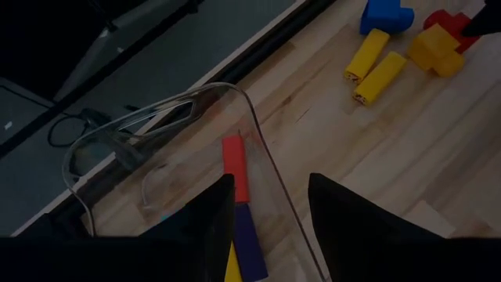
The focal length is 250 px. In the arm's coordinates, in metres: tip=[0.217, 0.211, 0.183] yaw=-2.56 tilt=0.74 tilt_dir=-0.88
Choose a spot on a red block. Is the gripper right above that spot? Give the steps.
Red block: pixel (233, 149)
Where the gripper would land: (278, 222)
Error right in the picture ~ -0.049 m
Error up in the picture ~ 0.079 m
Picture right, in the arm's axes = (cos(yaw), sin(yaw)) = (cos(-2.56), sin(-2.56)) = (-0.836, -0.549)
Picture up, in the arm's axes = (-sin(yaw), cos(yaw)) = (0.549, -0.836)
Move = error right * picture right + error up * picture up = -0.049 * (-0.836, -0.549) + 0.079 * (0.549, -0.836) = (0.084, -0.039) m
Goal = tip + move = (0.217, 0.211) + (0.084, -0.039) = (0.301, 0.172) m
Length of the move = sqrt(0.084**2 + (-0.039)**2) = 0.093 m
Lined up (within 0.02 m)? 0.093 >= 0.02, so no
